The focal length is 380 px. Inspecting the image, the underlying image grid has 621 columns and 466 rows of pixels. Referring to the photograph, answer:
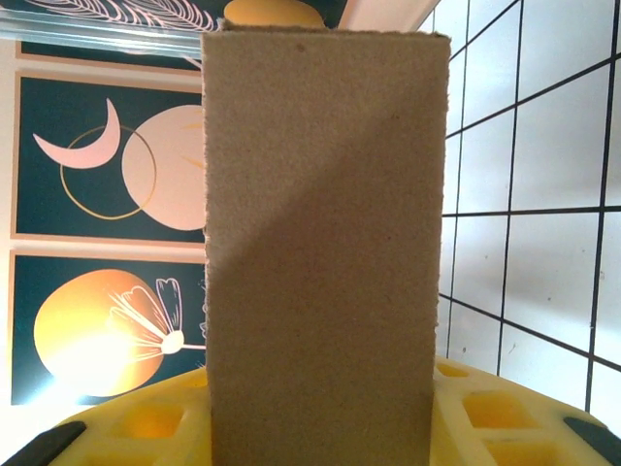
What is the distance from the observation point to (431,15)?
1.816ft

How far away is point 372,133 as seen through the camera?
0.063 meters

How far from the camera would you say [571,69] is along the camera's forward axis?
288mm

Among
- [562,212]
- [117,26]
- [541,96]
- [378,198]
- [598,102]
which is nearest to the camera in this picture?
[378,198]

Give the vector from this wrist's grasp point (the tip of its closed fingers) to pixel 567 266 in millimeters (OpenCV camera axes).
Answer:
(190, -12, 190)

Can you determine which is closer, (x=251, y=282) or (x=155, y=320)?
(x=251, y=282)

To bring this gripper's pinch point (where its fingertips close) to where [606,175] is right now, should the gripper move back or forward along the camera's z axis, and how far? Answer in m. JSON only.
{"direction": "forward", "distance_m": 0.160}

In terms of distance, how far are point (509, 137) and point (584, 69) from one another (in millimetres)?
89

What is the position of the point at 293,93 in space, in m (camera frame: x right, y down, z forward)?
(-0.003, -0.023, 0.062)

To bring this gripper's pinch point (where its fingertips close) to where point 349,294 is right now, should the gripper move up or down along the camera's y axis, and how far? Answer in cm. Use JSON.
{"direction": "up", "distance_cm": 2.4}

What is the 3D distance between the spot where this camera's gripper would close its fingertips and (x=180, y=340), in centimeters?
78.5

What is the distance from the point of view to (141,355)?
79.6 cm

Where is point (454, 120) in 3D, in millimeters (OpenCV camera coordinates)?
(178, -143, 471)

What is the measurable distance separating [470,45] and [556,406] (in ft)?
1.548

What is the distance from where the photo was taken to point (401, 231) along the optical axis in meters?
0.065

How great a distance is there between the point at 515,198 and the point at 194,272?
63.5 cm

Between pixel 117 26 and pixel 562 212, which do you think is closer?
pixel 562 212

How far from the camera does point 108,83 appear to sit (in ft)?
2.504

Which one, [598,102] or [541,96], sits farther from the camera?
[541,96]

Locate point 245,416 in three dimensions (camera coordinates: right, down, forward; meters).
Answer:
(-0.012, 0.033, 0.069)

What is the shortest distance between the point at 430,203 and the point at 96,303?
0.862 metres

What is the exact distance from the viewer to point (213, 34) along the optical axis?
6.1cm

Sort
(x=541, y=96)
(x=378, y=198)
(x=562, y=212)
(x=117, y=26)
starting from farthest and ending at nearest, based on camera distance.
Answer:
(x=117, y=26)
(x=541, y=96)
(x=562, y=212)
(x=378, y=198)

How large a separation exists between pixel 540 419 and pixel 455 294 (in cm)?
41.0

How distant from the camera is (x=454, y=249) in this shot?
45.5cm

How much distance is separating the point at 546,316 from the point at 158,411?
316 mm

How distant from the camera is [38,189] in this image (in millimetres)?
760
